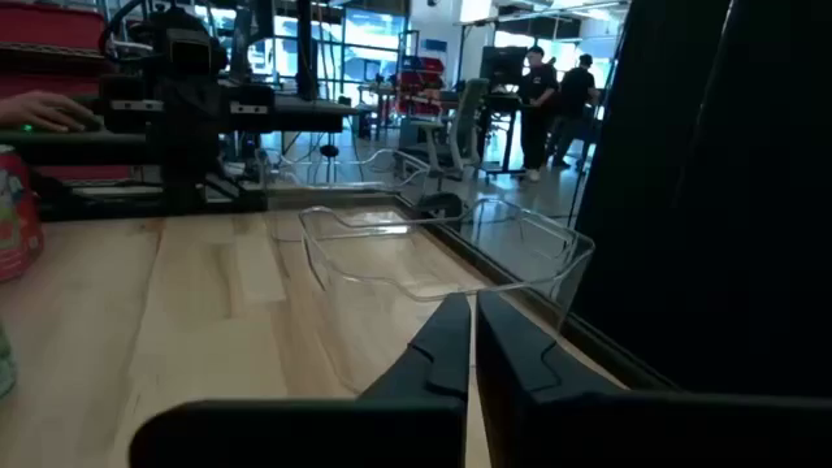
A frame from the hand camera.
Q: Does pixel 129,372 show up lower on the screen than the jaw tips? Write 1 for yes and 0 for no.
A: 1
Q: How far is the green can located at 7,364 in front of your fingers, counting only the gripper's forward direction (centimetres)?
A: 15.0 cm
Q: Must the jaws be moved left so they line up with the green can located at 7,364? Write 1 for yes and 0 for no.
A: 1
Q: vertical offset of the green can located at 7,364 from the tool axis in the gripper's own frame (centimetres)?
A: down 13.3 cm
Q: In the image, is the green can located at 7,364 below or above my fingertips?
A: below
